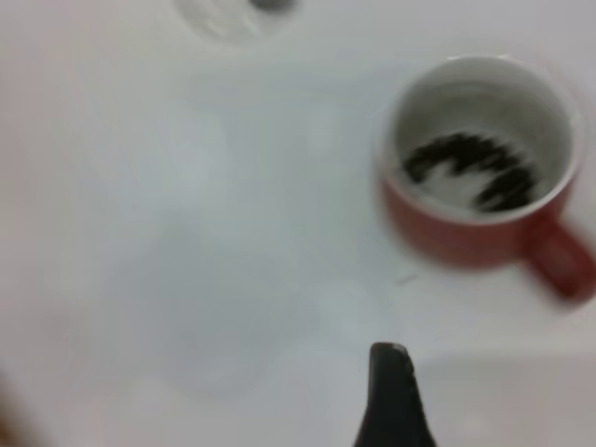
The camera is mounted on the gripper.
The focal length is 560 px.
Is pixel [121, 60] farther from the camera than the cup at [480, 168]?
Yes
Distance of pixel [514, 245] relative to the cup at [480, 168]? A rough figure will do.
6 centimeters
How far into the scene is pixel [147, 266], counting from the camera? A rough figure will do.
35 centimeters
